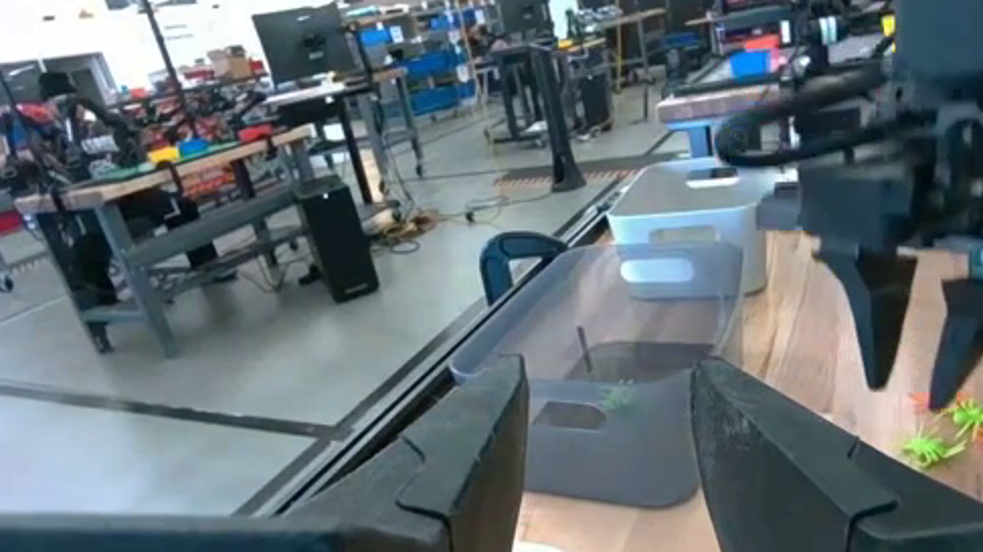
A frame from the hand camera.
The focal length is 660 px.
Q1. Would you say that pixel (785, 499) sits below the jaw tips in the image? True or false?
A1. true

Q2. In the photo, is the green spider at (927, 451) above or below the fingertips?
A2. below

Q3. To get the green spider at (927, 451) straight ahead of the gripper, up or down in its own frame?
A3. down

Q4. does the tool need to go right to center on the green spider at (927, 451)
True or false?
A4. true

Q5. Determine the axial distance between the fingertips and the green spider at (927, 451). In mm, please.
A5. approximately 198 mm

